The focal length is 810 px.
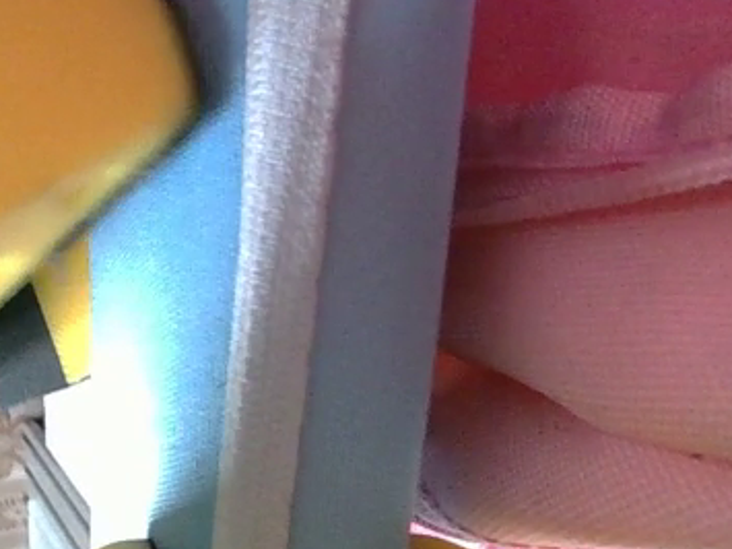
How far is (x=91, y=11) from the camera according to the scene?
6.7 centimetres

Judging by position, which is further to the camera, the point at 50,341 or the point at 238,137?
the point at 50,341

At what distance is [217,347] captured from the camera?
0.239ft

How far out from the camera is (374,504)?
0.07 meters

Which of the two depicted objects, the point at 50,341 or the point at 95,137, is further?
the point at 50,341

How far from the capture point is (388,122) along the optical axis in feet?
0.23

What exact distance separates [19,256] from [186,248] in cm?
1.6

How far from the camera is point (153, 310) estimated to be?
8.2cm

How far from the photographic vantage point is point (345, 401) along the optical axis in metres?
0.07

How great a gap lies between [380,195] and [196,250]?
0.02 m

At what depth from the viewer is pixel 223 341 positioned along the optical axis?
0.236 feet

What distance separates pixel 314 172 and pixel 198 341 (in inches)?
0.80

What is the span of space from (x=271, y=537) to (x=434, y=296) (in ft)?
0.09

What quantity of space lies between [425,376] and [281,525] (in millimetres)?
19

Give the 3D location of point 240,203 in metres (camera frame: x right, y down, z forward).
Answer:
(-0.011, -0.006, 0.069)

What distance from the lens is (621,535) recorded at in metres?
0.09

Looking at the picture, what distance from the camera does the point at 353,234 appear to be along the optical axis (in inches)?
2.73

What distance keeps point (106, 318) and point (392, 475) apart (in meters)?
0.04

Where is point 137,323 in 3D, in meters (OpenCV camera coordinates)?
(-0.025, 0.005, 0.085)

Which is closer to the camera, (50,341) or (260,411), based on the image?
(260,411)

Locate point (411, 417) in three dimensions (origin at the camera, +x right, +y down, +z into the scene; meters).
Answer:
(0.004, 0.013, 0.076)
